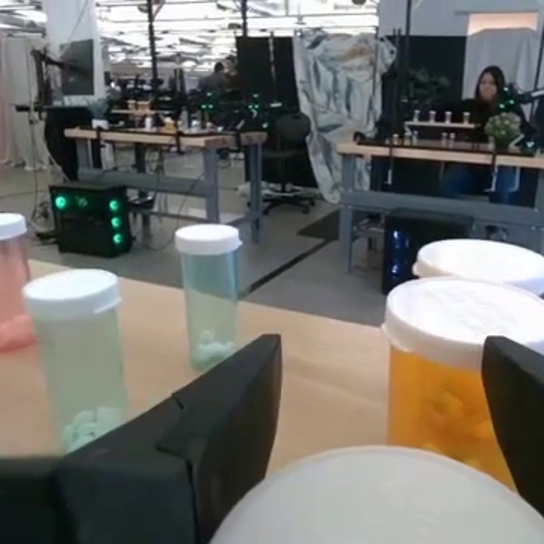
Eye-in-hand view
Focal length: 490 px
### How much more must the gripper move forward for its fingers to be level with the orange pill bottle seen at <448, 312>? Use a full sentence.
Along where the gripper points, the separation between its tips and the orange pill bottle seen at <448, 312> is 2.0 centimeters.

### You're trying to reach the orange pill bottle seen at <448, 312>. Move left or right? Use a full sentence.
The orange pill bottle seen at <448, 312> lies to the gripper's right.

